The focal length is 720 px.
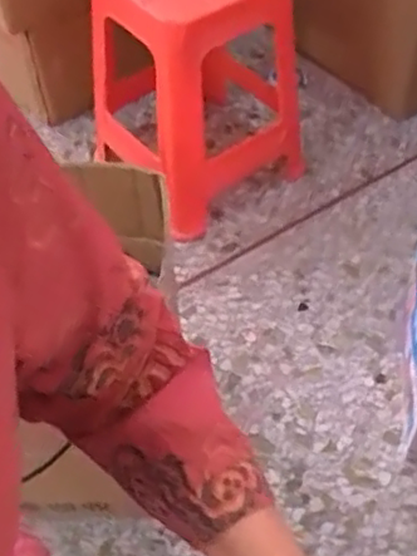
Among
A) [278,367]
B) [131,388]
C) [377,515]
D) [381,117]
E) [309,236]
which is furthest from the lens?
[381,117]

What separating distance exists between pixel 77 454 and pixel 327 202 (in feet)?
2.57

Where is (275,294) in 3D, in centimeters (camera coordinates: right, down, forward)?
(13.3, 3.2, 142.0)

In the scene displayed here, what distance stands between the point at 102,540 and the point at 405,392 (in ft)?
1.84

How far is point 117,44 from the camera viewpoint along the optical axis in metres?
1.43

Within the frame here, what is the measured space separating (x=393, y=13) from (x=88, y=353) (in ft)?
5.61

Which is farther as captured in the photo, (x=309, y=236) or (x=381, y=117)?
(x=381, y=117)

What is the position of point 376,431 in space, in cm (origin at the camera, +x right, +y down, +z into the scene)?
(28.4, 25.9, 122.0)

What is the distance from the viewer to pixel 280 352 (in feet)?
4.37

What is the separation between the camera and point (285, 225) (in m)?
1.54

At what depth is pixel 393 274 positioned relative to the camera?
1.43 meters

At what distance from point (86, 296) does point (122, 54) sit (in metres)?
1.20

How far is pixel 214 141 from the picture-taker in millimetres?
1719

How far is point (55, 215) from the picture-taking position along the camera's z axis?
0.31 meters

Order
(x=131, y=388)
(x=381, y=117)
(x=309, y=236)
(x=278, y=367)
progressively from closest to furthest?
(x=131, y=388)
(x=278, y=367)
(x=309, y=236)
(x=381, y=117)

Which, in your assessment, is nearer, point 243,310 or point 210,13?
point 210,13

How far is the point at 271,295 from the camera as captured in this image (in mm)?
1419

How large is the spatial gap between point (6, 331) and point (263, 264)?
122.1 cm

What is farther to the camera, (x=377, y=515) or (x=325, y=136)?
(x=325, y=136)

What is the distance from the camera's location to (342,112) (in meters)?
1.73

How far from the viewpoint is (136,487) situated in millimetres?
418

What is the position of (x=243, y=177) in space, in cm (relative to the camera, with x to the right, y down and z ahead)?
(7.7, -22.4, 159.1)

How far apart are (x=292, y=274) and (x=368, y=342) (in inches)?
8.34
